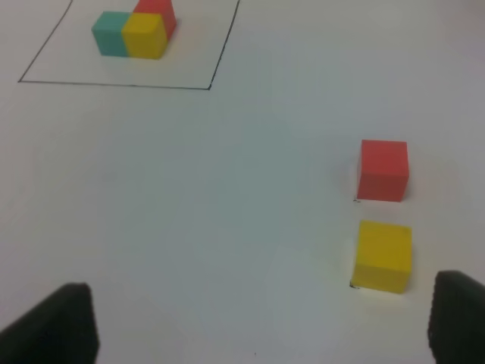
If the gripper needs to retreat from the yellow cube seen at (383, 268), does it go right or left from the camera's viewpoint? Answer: Left
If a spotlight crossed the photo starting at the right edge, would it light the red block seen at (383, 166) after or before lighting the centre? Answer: Before
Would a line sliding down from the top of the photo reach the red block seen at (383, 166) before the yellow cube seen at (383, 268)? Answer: Yes
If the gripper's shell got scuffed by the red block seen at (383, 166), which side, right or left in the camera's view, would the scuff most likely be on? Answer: Right
